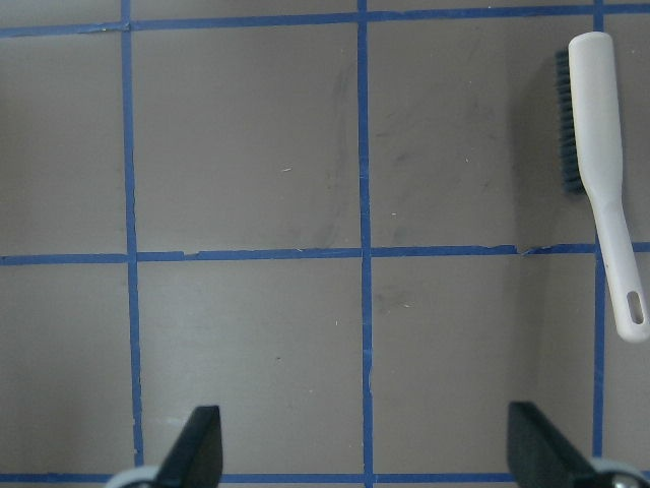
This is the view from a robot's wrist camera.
What's the distance between the gripper's fingertips and the white brush handle @ 594,96 in inches? 15.3 inches.
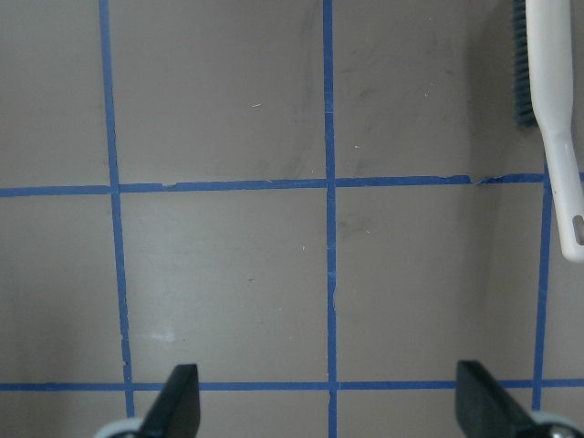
What's the distance between the gripper's fingertips and the white brush handle in inches? 15.9 inches.
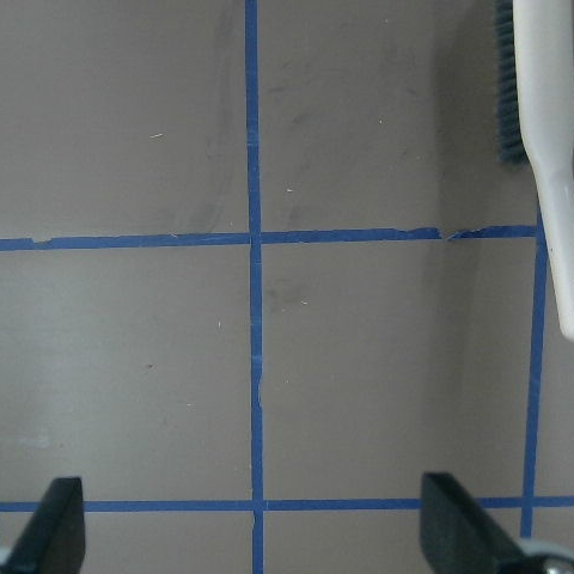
What's the distance between the gripper's fingertips and the white brush handle in inches? 15.3 inches.
